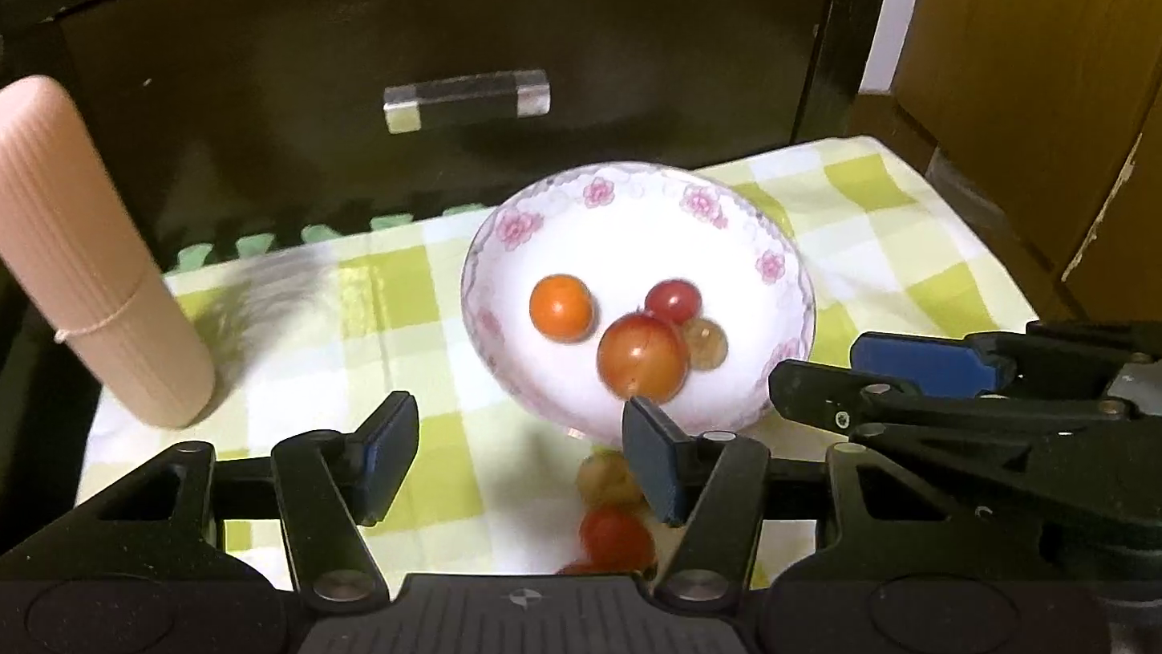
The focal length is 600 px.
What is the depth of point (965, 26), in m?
0.656
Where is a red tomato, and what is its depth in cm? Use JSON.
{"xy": [617, 540], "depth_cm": 22.9}
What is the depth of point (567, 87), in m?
0.343
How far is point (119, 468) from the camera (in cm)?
26.0
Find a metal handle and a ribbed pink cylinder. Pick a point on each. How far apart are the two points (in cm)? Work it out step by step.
Metal handle: at (496, 95), depth ≈ 31.9 cm
Ribbed pink cylinder: at (29, 174), depth ≈ 15.7 cm
Offset in the image plane ≈ 17.2 cm
Depth offset = 31.9 − 15.7 = 16.2 cm
Distance = √(offset in the image plane² + depth offset²) = √(17.2² + 16.2²) = 23.6 cm
